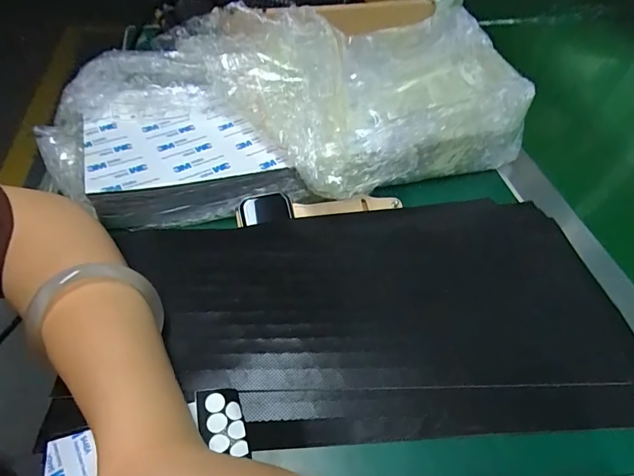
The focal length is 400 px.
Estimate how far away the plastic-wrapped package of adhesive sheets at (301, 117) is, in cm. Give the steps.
Opposite edges: (44, 164), (528, 79)
Physical size ≈ 39.6 cm
Size in pixels = √((528 - 44)² + (164 - 79)²) = 491 px
Depth = focal length · physical size / size in pixels = 400 · 39.6 / 491 = 32.3 cm
